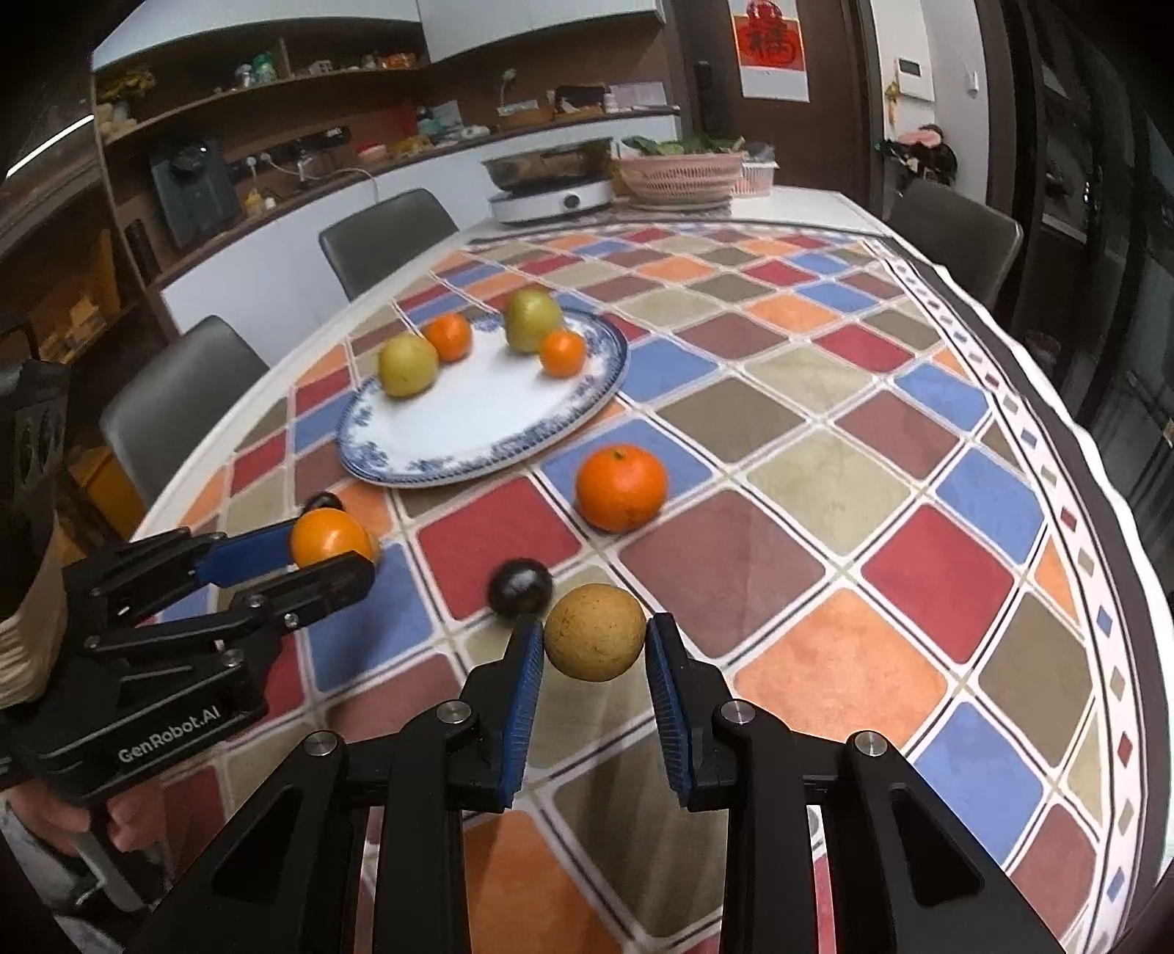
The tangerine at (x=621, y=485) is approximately 4cm in width.
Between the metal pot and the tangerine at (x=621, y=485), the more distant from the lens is the metal pot.
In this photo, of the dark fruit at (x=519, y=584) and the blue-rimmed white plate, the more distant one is the blue-rimmed white plate.
